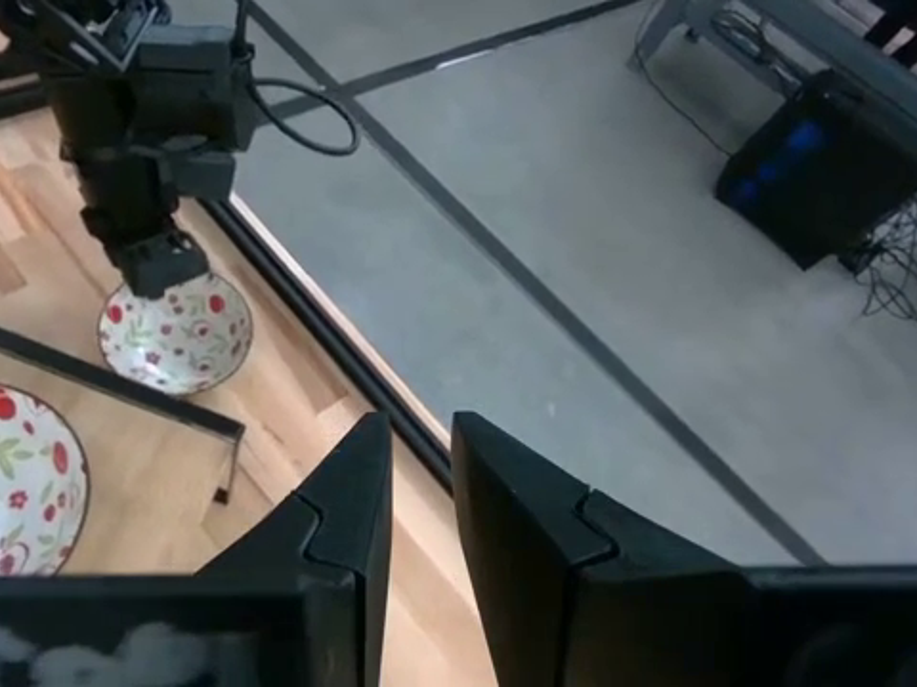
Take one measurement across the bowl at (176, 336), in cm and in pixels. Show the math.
Actual span: about 12.2 cm
Opposite edges: (102, 348), (253, 326)
Apparent span = sqrt((253 - 102)^2 + (348 - 326)^2) = 153 px
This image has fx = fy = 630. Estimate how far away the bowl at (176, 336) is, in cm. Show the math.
Depth = focal length * actual span / apparent span = 630 * 12.2 / 153 = 50.2 cm
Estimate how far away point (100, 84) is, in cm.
37.2
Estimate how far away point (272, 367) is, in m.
0.58
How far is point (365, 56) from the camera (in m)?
2.38
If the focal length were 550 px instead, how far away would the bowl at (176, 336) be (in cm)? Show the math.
Depth = focal length * actual span / apparent span = 550 * 12.2 / 153 = 43.9 cm
